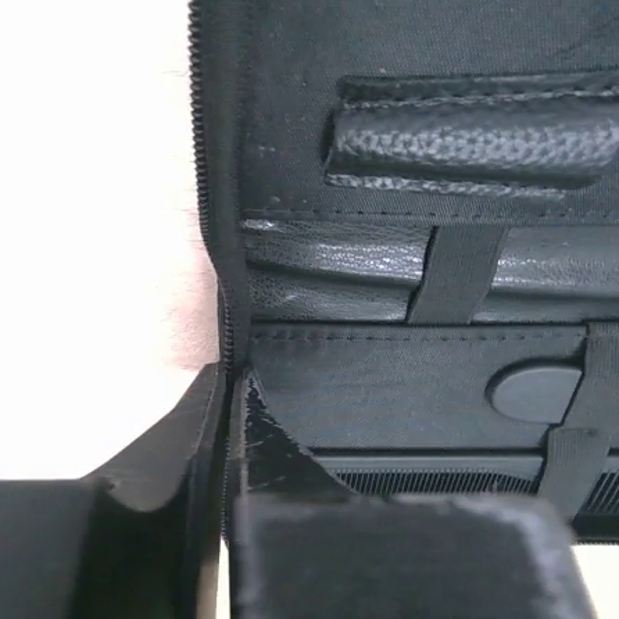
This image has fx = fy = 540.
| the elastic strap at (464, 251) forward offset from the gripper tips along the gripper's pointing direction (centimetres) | 1.1 |
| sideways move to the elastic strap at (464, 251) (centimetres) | right by 5.6 |
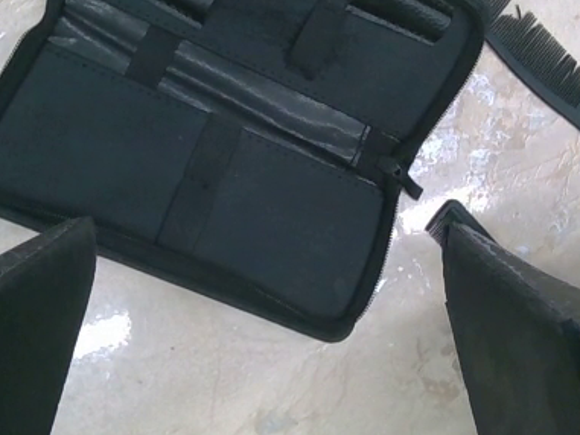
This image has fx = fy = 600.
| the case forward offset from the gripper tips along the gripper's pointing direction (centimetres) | 15.8 |
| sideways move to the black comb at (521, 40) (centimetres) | right by 14.8 |
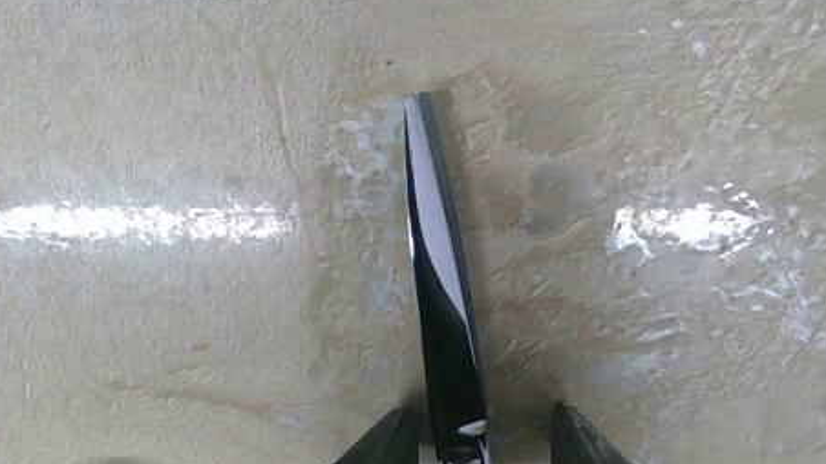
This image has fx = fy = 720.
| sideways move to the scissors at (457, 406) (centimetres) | left by 0.5 |
